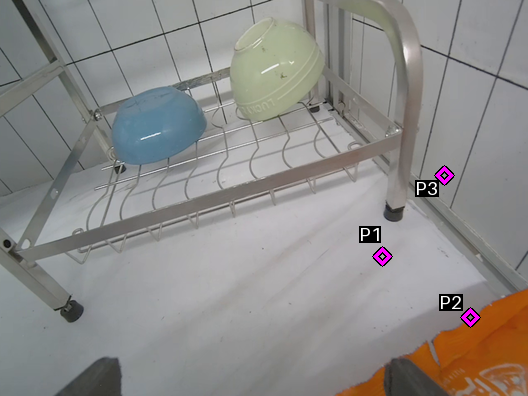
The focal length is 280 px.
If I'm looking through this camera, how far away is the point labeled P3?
~310 mm.
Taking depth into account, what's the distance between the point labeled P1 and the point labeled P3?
~138 mm.
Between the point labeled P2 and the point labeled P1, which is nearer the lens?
The point labeled P2.
